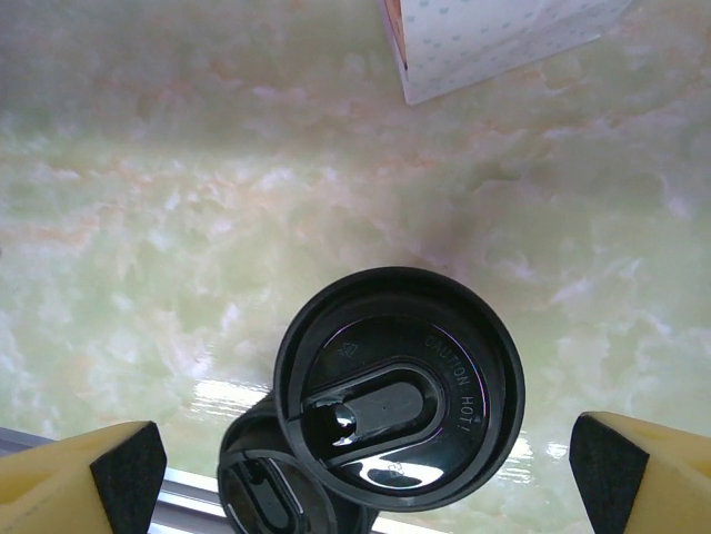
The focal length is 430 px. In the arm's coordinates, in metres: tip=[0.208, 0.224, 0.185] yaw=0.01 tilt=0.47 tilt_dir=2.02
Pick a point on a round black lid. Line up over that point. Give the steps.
Round black lid: at (400, 384)
Where the gripper would land: (397, 379)
Gap right in the picture ≈ 0.001 m
Gap up in the picture ≈ -0.002 m
Picture right, in the arm's axes = (cos(yaw), sin(yaw)) = (cos(0.01), sin(0.01)) = (1.000, 0.010)
Picture up, in the arm's axes = (-sin(yaw), cos(yaw)) = (-0.010, 1.000)
Move = gap right × picture right + gap up × picture up = 0.001 × (1.000, 0.010) + (-0.002) × (-0.010, 1.000) = (0.001, -0.002) m
Target = tip + move = (0.208, 0.224) + (0.001, -0.002) = (0.209, 0.222) m
Distance to move = √(0.001² + (-0.002)²) = 0.002 m
Lined up to begin with (within 0.02 m)? 0.002 < 0.02, so yes
